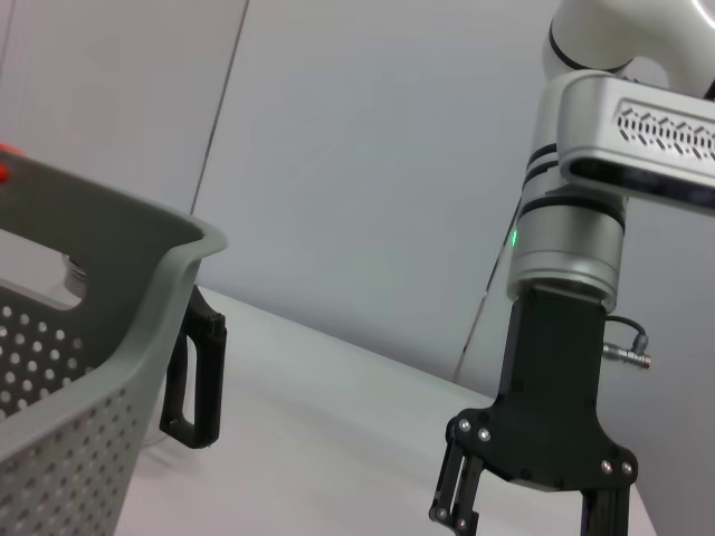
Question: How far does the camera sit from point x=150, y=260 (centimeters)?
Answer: 30.5 cm.

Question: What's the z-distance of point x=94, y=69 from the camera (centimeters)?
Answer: 81.3 cm.

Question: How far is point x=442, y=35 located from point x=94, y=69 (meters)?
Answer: 0.411 m.

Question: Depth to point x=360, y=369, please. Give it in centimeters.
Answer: 76.8 cm.

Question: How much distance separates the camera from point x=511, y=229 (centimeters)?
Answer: 80.7 cm.

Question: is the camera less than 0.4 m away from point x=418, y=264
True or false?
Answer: False.

